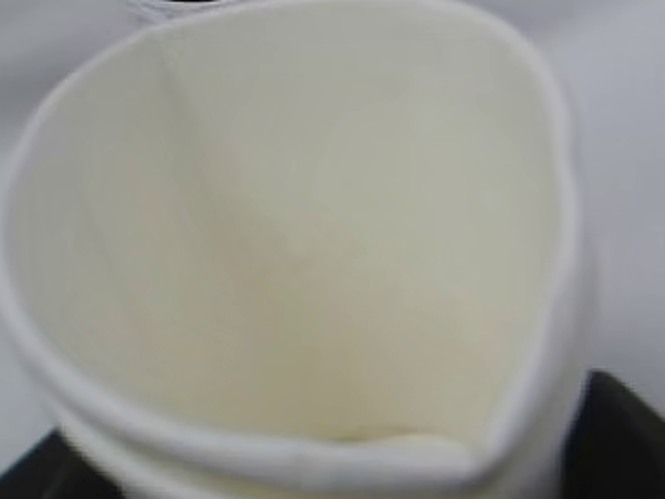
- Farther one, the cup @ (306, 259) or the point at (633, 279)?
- the point at (633, 279)
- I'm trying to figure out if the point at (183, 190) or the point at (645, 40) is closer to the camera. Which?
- the point at (183, 190)
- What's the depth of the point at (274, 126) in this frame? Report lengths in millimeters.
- 129 millimeters
